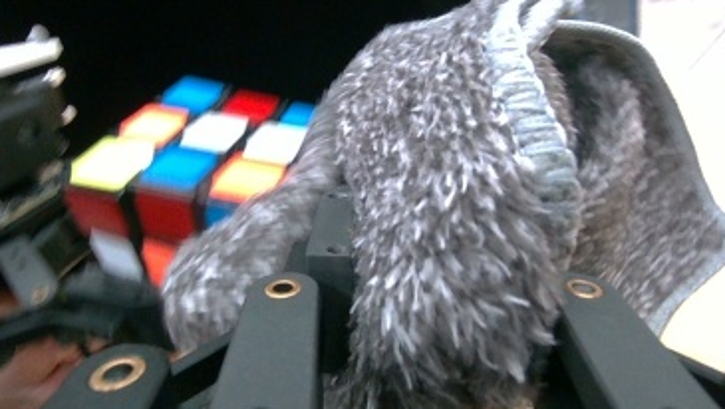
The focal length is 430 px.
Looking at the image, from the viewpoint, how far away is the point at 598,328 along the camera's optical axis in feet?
0.205

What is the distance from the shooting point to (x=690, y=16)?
2.114 metres

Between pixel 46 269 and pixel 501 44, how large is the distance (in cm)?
15.5

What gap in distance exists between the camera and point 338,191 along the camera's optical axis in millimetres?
98

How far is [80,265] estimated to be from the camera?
0.614 ft

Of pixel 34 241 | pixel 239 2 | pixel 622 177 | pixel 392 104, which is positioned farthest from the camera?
pixel 239 2

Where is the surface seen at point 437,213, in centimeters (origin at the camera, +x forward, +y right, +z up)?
(6.9, 1.2, -0.1)

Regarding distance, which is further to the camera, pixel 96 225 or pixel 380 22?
pixel 380 22

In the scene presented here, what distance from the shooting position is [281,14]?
1037 mm

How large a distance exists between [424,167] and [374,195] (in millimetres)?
12

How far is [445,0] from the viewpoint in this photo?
53.61 inches

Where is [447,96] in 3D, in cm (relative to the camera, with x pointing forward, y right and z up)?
(7.7, 1.5, 2.0)

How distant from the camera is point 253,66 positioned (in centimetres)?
102.2

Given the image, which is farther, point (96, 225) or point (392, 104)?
point (96, 225)

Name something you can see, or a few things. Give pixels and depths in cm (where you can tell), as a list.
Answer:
- cloth (469, 203): 6.6 cm
- cube (179, 165)

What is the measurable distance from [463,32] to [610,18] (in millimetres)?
1874

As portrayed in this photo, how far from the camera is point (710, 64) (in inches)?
64.67

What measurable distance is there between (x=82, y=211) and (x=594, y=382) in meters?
0.196
